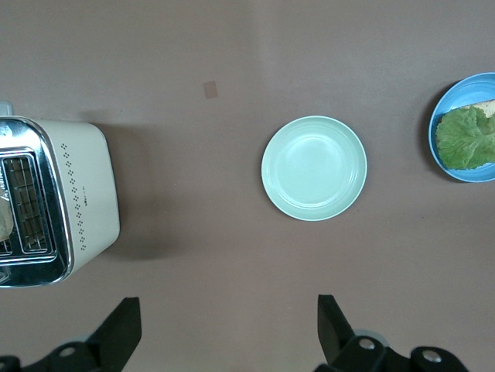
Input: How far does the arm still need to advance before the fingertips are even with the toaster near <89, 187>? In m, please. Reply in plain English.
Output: Looking down the gripper's axis, the fingertips are behind the toaster near <89, 187> by 0.330 m.
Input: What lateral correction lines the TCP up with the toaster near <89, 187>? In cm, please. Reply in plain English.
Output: To be in line with the toaster near <89, 187>, the fingertips should slide 25.5 cm to the left.
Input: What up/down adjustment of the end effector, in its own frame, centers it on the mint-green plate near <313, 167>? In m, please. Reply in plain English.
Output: The gripper's vertical error to the mint-green plate near <313, 167>, expressed in its own frame, is 0.068 m up.
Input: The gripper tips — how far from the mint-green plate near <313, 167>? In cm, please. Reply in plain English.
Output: The mint-green plate near <313, 167> lies roughly 44.9 cm from the fingertips.
